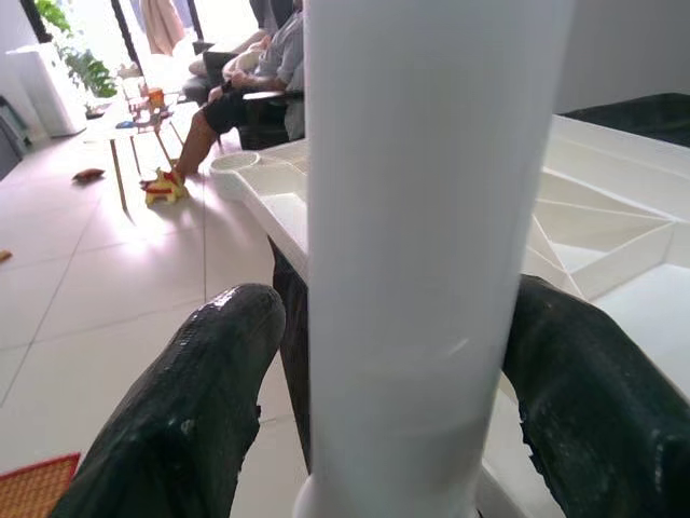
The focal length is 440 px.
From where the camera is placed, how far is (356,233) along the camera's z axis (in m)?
0.066

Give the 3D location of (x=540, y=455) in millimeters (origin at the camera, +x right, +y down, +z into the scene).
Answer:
(35, 36, 78)

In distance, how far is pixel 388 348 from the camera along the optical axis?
0.232 ft

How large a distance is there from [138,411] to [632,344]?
74mm

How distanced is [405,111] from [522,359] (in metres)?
0.051

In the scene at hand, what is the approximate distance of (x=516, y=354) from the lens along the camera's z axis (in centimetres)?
8.2

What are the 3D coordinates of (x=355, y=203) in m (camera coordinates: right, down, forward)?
(0.001, -0.008, 0.065)

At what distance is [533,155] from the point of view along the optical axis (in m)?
0.064

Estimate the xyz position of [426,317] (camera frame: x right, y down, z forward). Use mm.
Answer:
(13, 10, 68)

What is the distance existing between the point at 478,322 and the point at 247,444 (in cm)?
4.9

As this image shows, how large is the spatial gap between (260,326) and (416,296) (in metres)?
0.035

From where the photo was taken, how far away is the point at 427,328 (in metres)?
0.068

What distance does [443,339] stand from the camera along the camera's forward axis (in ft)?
0.227

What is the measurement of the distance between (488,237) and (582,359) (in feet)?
0.079

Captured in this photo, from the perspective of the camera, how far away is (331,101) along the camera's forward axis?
0.062 meters

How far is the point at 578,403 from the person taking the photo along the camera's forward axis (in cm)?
6.6

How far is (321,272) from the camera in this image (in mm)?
72

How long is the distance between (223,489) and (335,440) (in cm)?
2.4
